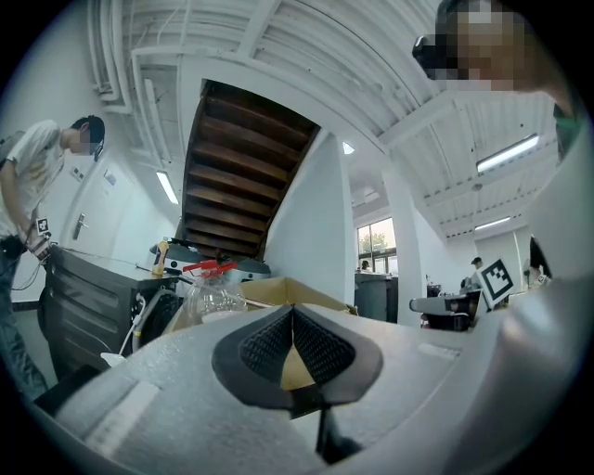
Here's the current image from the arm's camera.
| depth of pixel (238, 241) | 224.5 cm |
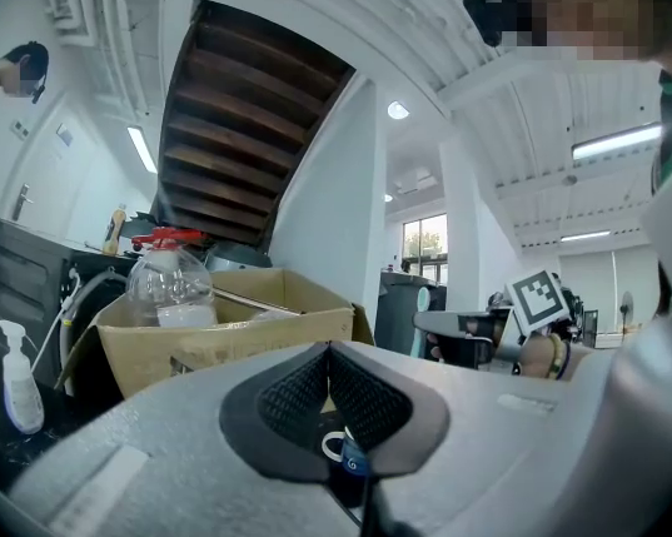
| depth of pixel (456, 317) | 20.8 cm |
